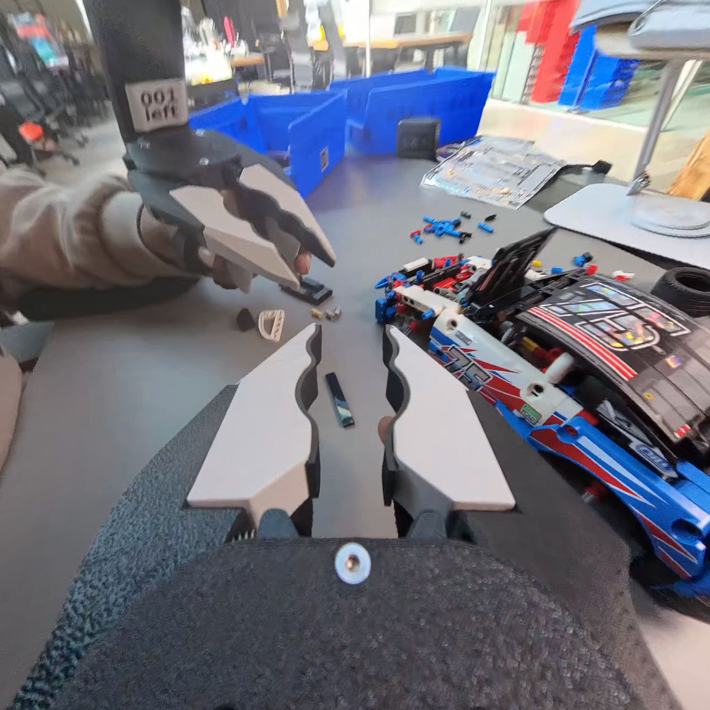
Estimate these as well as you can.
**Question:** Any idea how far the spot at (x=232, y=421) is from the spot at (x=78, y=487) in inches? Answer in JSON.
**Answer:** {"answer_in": 7.4}

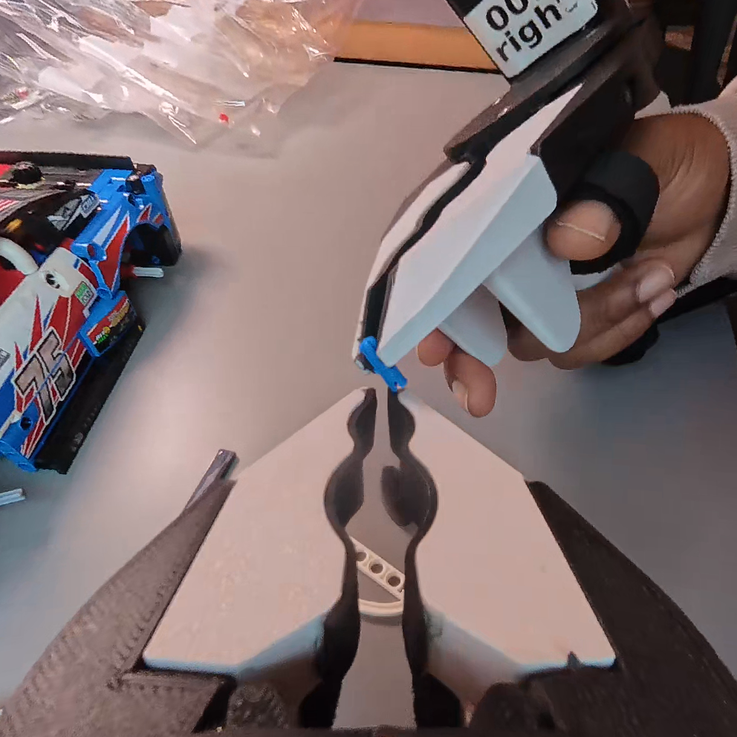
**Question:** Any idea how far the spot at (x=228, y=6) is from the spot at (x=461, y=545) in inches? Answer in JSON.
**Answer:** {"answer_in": 22.4}

